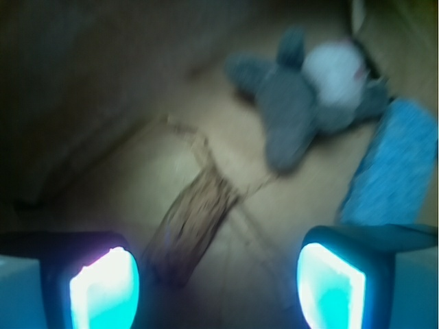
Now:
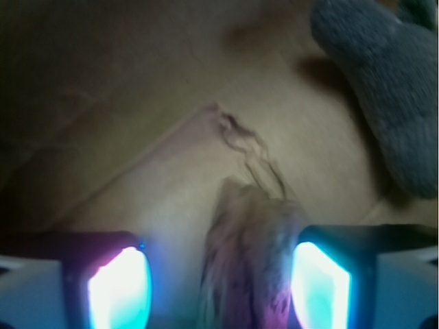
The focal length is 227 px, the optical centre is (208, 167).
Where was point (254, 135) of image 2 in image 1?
[197, 132]
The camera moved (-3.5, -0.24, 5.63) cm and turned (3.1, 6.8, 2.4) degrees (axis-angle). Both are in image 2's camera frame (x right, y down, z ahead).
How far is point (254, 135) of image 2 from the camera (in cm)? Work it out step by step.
In image 1: (197, 132)
Lens distortion: small
With the camera's turn undone = (197, 132) rotated by (-3.1, -6.8, -2.4) degrees = (169, 145)
Disparity in x = 169 - 254 = -85 px
Pixels from centre = 169 - 208 = -39 px
Depth = (focal length * move right - pixels from centre * move ahead) / disparity = (227 * (-3.5) - (-39) * 5.63) / (-85) = (-794.5 - (-219.57)) / (-85) = -574.93 / (-85) = 6.8 cm
